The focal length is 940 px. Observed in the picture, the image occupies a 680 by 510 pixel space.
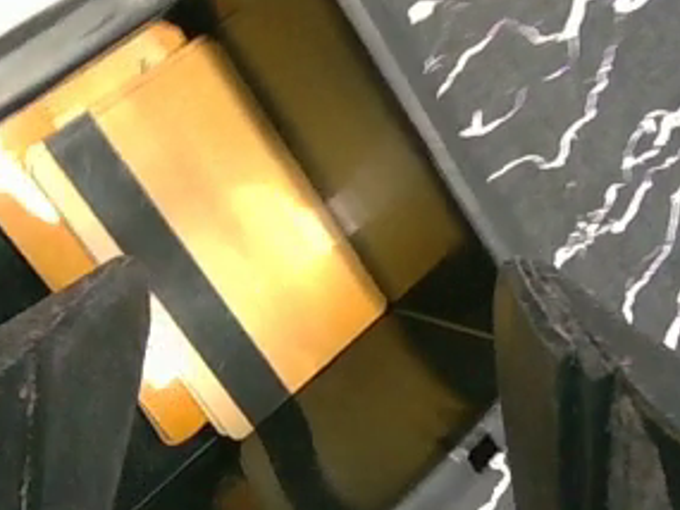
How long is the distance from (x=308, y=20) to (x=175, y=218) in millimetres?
66

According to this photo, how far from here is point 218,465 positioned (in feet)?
0.776

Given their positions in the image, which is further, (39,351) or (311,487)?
(311,487)

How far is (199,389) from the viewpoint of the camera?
0.767 ft

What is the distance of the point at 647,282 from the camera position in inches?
12.45

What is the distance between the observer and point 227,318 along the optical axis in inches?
9.24

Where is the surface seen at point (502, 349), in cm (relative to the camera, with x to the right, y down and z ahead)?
(2.4, 1.4, 14.0)

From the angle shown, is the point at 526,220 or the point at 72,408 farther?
the point at 526,220

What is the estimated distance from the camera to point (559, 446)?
0.105 metres

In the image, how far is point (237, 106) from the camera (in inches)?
9.07

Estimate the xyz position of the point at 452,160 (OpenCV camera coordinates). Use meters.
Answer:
(0.022, -0.019, 0.182)

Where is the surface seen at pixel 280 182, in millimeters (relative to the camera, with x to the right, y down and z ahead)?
(-15, -19, 238)

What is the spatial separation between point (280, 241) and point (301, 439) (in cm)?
4.9

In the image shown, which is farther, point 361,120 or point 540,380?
point 361,120

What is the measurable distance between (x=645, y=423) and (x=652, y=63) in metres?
0.256

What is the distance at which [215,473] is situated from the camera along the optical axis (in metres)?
0.234

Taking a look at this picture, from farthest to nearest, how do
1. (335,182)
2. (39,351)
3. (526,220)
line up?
1. (526,220)
2. (335,182)
3. (39,351)

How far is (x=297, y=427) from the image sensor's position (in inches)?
9.12

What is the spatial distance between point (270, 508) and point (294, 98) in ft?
0.298

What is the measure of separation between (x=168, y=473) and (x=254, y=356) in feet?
0.119

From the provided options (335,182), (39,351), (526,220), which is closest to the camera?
(39,351)

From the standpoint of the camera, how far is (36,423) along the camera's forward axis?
96mm

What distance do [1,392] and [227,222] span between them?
144 millimetres
